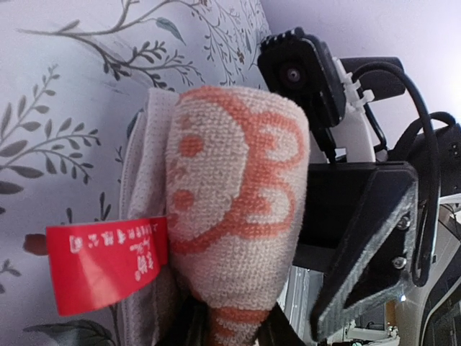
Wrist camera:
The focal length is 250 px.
[request] In the camera on the hand, the red tag is how much up or down from the gripper center line, in centimeters?
[reply] 5 up
[request] In the camera on the hand, the orange-salmon towel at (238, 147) is how much up or down from the gripper center line, in centimeters?
[reply] 6 up
[request] In which direction and by how much should the end effector translate sideways to align with the red tag, in centimeters?
[reply] 3 left
